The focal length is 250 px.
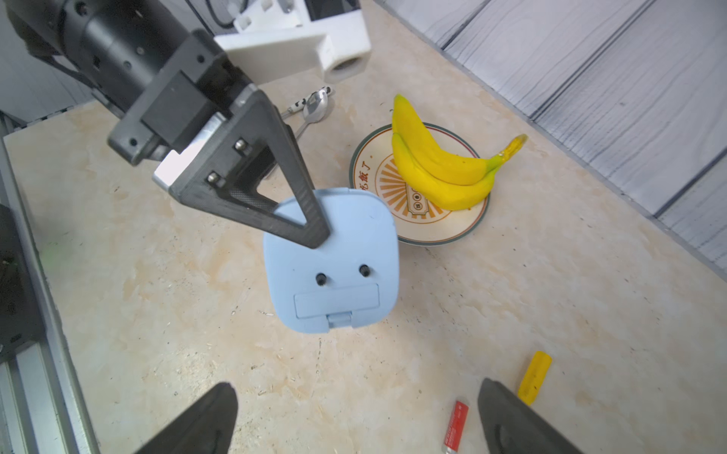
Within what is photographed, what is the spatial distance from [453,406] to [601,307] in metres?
0.228

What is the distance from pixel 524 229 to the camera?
1.171 ft

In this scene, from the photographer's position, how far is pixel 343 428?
0.860 feet

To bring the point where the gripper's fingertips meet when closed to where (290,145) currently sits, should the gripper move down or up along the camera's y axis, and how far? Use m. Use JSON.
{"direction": "up", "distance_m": 0.096}

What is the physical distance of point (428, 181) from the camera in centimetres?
32.5

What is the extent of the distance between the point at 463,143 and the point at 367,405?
0.355 metres

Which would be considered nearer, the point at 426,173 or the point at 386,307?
the point at 386,307

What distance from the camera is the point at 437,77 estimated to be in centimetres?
47.0

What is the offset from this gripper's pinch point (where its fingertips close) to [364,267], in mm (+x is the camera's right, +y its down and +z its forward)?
(3, -35, 60)

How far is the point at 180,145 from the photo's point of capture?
0.392 ft

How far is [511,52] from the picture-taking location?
1.422ft

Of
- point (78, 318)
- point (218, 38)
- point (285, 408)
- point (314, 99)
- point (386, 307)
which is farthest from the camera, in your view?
point (314, 99)

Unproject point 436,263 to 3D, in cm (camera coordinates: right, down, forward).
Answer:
(10.2, 2.8, 33.3)

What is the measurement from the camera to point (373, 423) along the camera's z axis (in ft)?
0.868

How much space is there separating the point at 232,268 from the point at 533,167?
0.464 m

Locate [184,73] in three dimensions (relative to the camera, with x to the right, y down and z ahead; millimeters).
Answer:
(-76, -68, 112)

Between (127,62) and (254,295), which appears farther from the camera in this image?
(254,295)

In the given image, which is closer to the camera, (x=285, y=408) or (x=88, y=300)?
(x=285, y=408)

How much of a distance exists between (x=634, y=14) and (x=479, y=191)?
0.931 feet

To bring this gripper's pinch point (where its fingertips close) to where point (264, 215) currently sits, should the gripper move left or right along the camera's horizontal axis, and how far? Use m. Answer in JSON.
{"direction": "left", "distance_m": 0.051}

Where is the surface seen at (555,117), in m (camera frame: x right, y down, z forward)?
(0.334, -0.195, 0.431)

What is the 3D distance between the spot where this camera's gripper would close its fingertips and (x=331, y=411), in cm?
21.1

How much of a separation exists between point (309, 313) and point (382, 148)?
291 millimetres

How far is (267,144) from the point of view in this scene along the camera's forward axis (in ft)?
0.436

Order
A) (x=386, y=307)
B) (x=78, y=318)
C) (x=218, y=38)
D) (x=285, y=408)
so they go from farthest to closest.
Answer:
(x=78, y=318) > (x=285, y=408) > (x=386, y=307) > (x=218, y=38)

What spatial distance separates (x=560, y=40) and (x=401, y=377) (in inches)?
19.78

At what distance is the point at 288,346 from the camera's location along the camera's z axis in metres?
0.290
